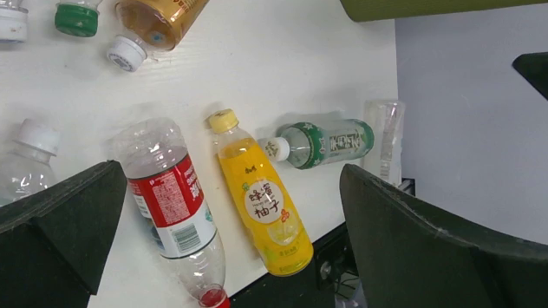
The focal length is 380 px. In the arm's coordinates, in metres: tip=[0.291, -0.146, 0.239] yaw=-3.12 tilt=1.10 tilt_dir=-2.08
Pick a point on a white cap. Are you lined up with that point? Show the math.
White cap: pixel (39, 136)
Where the gripper would land if it went straight down: (62, 147)
Offset right in the image ~ -0.017 m
Offset up in the image ~ 0.008 m
Image right, in the arm's axes = (cos(yaw), sin(yaw)) = (cos(-3.12), sin(-3.12)) = (-1.000, -0.022)
Image up, in the arm's axes = (-sin(yaw), cos(yaw)) = (0.022, -1.000)
Move = offset right * image right + offset up * image up = -0.017 * (-1.000, -0.022) + 0.008 * (0.022, -1.000) = (0.017, -0.008) m
New position = tip + move = (0.291, -0.146) + (0.017, -0.008) = (0.308, -0.154) m
Length of the move = sqrt(0.017**2 + (-0.008)**2) = 0.019 m
Lined up (within 0.02 m)? 0.019 < 0.02, so yes
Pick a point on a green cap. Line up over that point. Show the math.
Green cap: pixel (75, 20)
Where the gripper would land if it went straight down: (62, 147)
Offset right in the image ~ 0.010 m
Offset up in the image ~ 0.099 m
Image right, in the arm's axes = (cos(yaw), sin(yaw)) = (cos(-3.12), sin(-3.12)) = (-1.000, -0.022)
Image up, in the arm's axes = (-sin(yaw), cos(yaw)) = (0.022, -1.000)
Move = offset right * image right + offset up * image up = 0.010 * (-1.000, -0.022) + 0.099 * (0.022, -1.000) = (-0.008, -0.099) m
New position = tip + move = (0.291, -0.146) + (-0.008, -0.099) = (0.283, -0.245) m
Length of the move = sqrt((-0.008)**2 + (-0.099)**2) = 0.099 m
Lined up to begin with (within 0.02 m)? 0.099 >= 0.02, so no
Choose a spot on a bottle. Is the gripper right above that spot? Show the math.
Bottle: pixel (266, 210)
Where the gripper would land if it went straight down: (62, 147)
Offset right in the image ~ 0.222 m
Offset up in the image ~ -0.083 m
Image right, in the arm's axes = (cos(yaw), sin(yaw)) = (cos(-3.12), sin(-3.12)) = (-1.000, -0.022)
Image up, in the arm's axes = (-sin(yaw), cos(yaw)) = (0.022, -1.000)
Move = offset right * image right + offset up * image up = 0.222 * (-1.000, -0.022) + (-0.083) * (0.022, -1.000) = (-0.224, 0.078) m
New position = tip + move = (0.291, -0.146) + (-0.224, 0.078) = (0.067, -0.068) m
Length of the move = sqrt((-0.224)**2 + 0.078**2) = 0.237 m
Lined up (within 0.02 m)? 0.237 >= 0.02, so no
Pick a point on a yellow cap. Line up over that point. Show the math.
Yellow cap: pixel (223, 120)
Where the gripper would land if it went straight down: (62, 147)
Offset right in the image ~ 0.176 m
Offset up in the image ~ 0.021 m
Image right, in the arm's axes = (cos(yaw), sin(yaw)) = (cos(-3.12), sin(-3.12)) = (-1.000, -0.022)
Image up, in the arm's axes = (-sin(yaw), cos(yaw)) = (0.022, -1.000)
Move = offset right * image right + offset up * image up = 0.176 * (-1.000, -0.022) + 0.021 * (0.022, -1.000) = (-0.176, -0.025) m
New position = tip + move = (0.291, -0.146) + (-0.176, -0.025) = (0.115, -0.171) m
Length of the move = sqrt((-0.176)**2 + (-0.025)**2) = 0.178 m
Lined up to begin with (within 0.02 m)? 0.178 >= 0.02, so no
